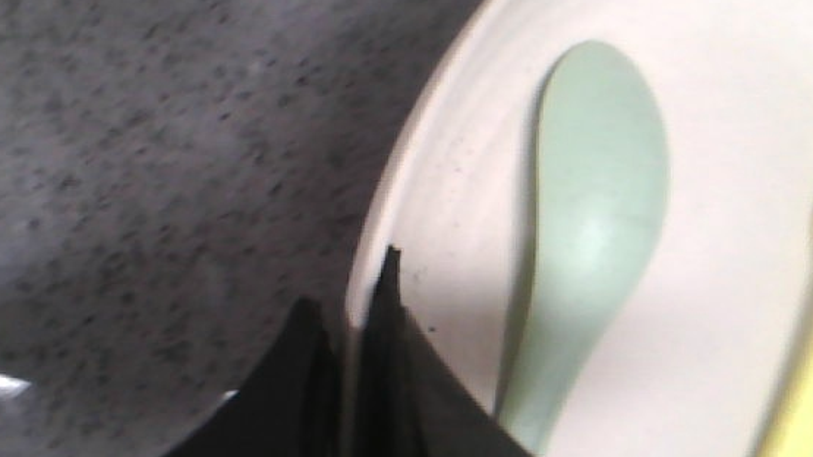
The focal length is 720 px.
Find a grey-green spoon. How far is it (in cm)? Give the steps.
Pixel: (602, 170)
Edge pixels: (570, 387), (617, 50)
Size in pixels = sqrt((617 - 570)^2 + (387 - 50)^2) = 340 px
True size ≈ 7.9 cm
Distance = focal length * true size / size in pixels = 720 * 7.9 / 340 = 16.7 cm
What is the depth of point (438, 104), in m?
0.124
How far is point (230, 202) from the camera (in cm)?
17.1
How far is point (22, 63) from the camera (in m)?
0.159
